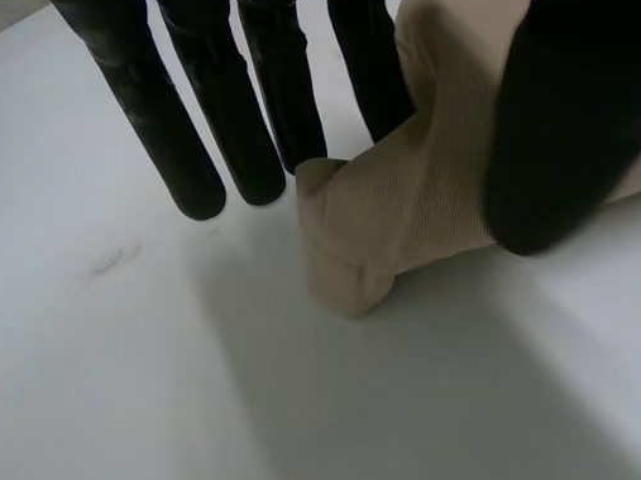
The distance from the camera to the spot at pixel 224,360 is 7 in.
Depth-wise, the spot at pixel 46,161 exceeds the spot at pixel 345,115 by 3 in.
Relative to the camera, the spot at pixel 245,383 sits at a depth of 7 in.
